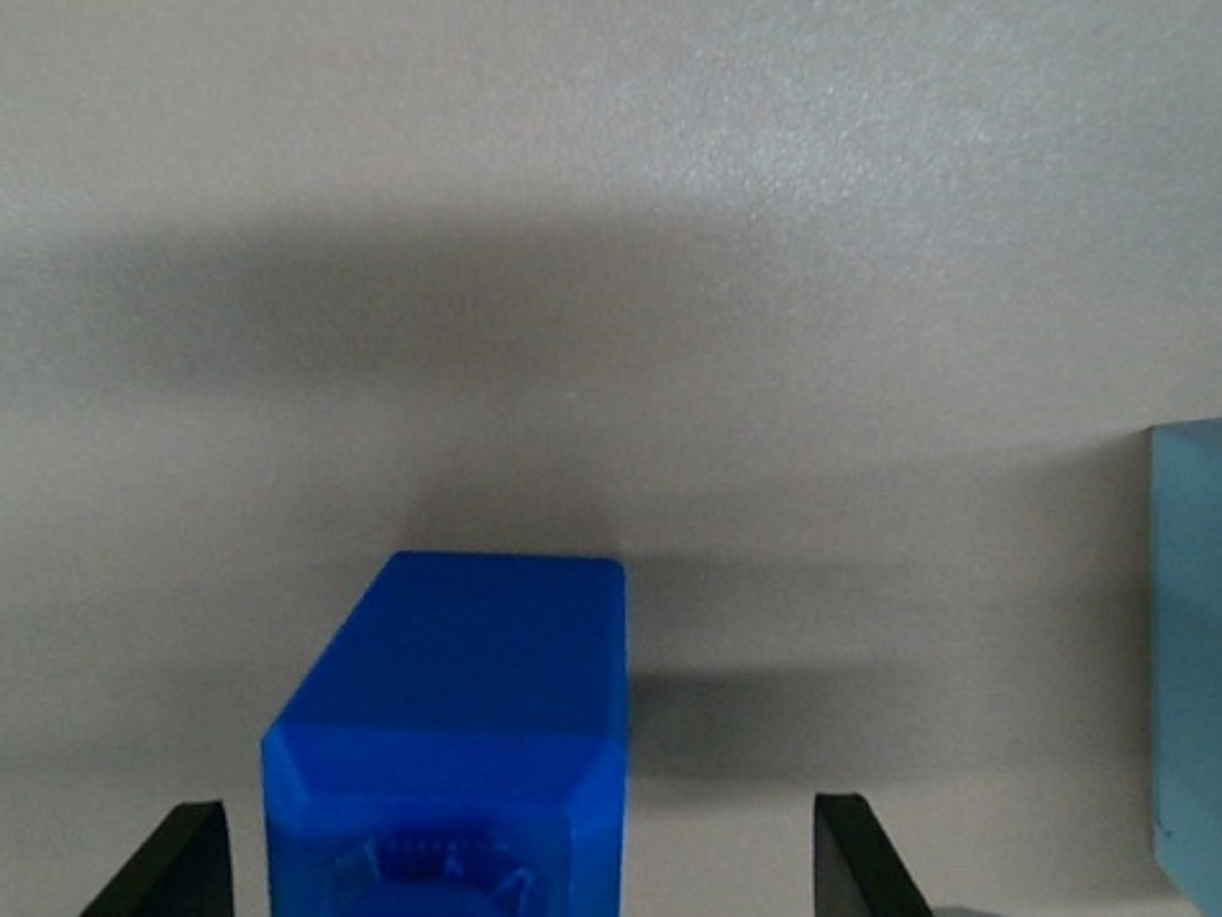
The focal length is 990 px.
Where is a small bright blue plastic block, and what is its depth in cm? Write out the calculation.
Location: (447, 751)
Edge pixels: (265, 809), (623, 809)
Apparent span = 623 - 265 = 358 px
True span ~ 4.3 cm
Distance from the camera = focal length * true span / apparent span = 990 * 4.3 / 358 = 11.9 cm
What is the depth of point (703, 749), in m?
0.19
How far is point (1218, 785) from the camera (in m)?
0.16
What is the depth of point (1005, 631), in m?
0.18
